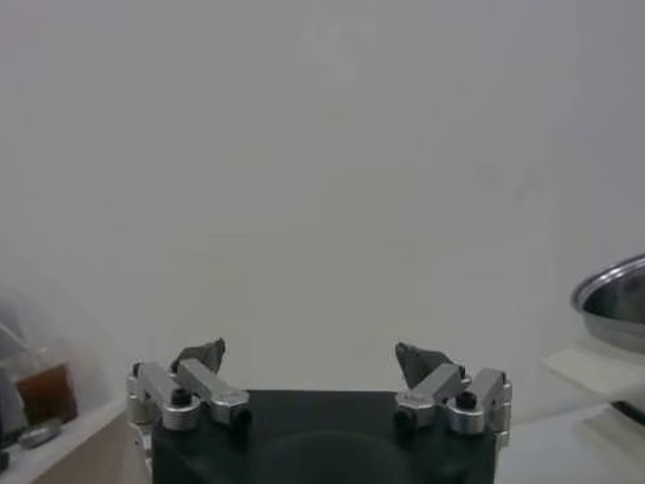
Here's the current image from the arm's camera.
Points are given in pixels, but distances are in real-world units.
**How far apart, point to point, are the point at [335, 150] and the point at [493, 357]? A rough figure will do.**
0.36 meters.

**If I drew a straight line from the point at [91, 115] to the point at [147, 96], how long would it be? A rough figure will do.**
0.10 meters.

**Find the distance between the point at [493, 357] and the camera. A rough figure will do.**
0.61 meters.

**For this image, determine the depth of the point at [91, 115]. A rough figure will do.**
0.66 meters.

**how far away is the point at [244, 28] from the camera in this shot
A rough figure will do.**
0.65 meters.

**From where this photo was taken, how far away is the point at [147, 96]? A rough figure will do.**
0.65 meters.

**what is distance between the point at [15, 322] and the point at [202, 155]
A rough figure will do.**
0.41 meters.

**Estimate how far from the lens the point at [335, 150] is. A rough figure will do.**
0.63 meters.

